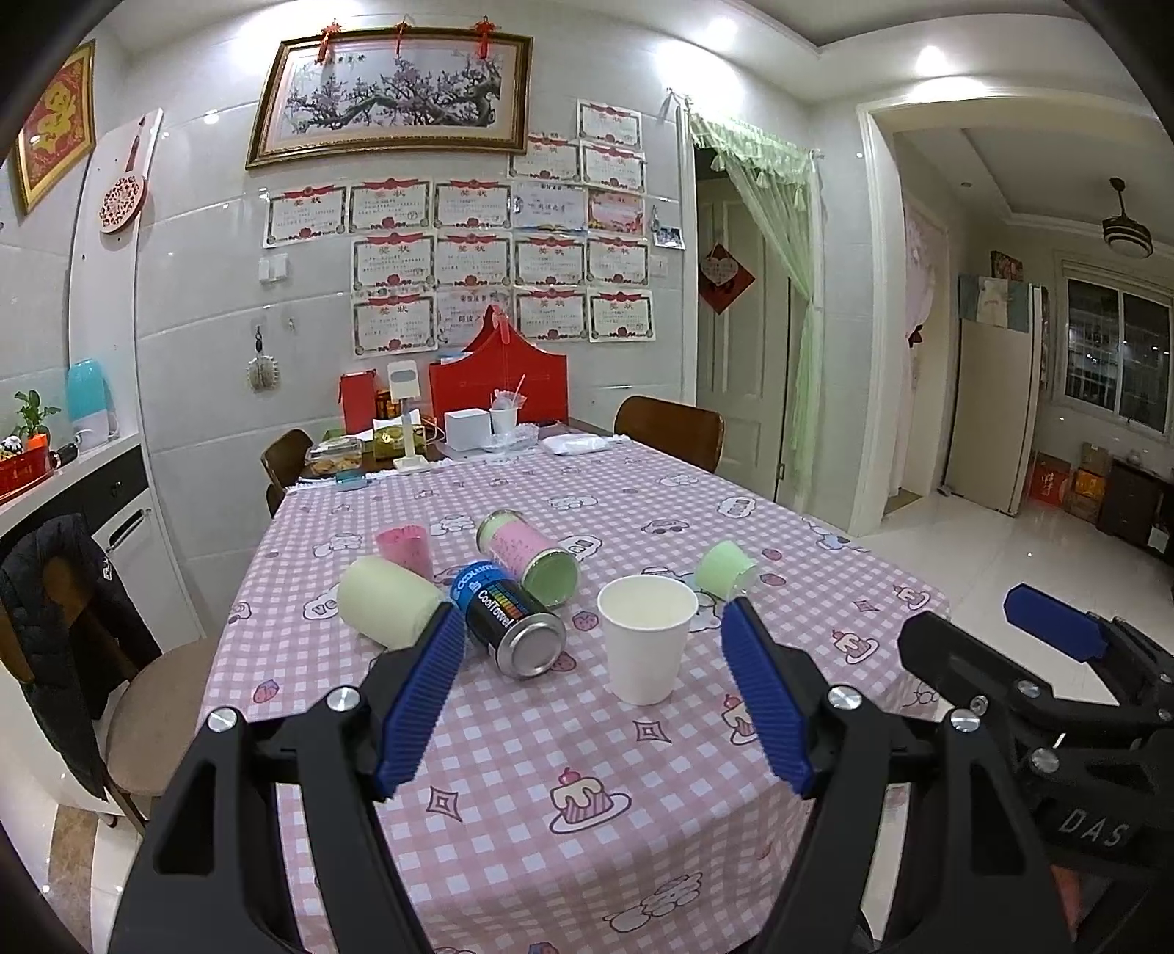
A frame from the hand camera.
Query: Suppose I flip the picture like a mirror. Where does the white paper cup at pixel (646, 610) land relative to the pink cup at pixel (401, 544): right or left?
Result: Left
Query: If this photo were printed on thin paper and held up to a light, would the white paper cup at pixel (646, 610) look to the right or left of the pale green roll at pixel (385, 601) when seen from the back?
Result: Left
